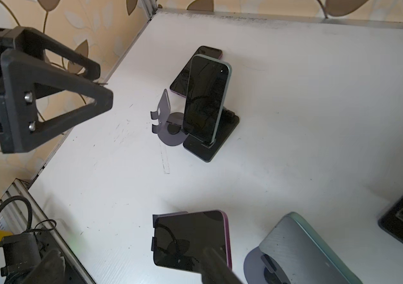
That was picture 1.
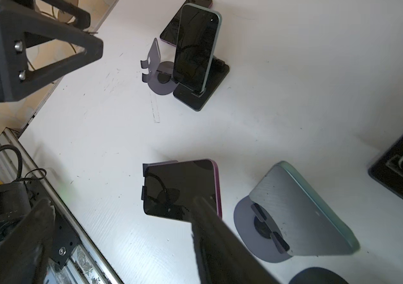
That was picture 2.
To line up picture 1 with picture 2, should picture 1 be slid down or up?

up

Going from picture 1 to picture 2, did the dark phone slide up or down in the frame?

up

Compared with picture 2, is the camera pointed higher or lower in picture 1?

higher

